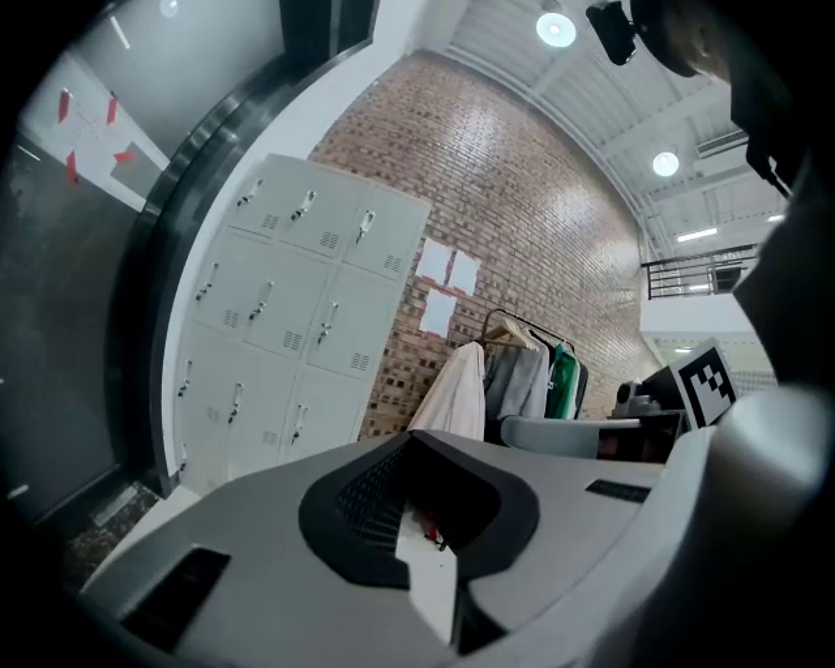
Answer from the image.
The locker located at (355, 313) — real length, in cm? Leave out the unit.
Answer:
41.8
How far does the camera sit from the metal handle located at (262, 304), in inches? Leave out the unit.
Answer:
26.6
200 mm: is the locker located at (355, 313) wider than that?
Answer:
yep
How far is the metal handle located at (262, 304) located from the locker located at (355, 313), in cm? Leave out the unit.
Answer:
38.8
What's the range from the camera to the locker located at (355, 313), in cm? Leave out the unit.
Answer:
78.7
